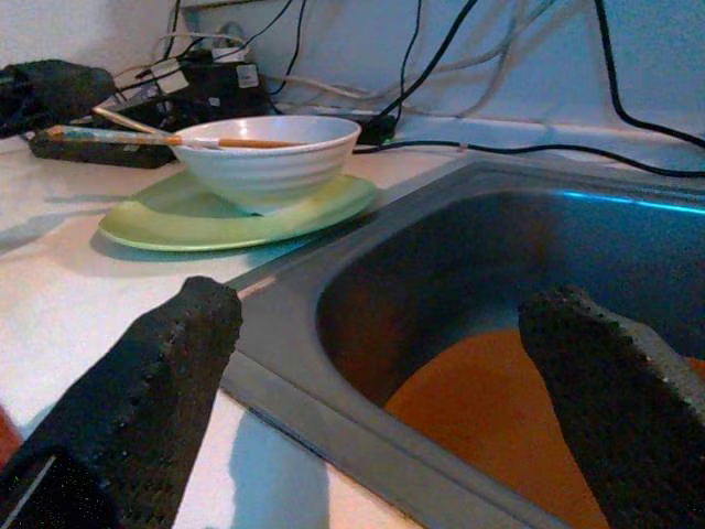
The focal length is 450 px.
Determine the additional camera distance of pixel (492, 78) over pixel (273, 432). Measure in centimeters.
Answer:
33.7
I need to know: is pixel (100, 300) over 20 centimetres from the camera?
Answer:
Yes.
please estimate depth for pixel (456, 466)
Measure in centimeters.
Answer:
15.6
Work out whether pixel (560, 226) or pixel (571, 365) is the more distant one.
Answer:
pixel (560, 226)
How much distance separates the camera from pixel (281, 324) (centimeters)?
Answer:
24.0
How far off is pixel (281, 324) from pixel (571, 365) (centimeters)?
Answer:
17.5
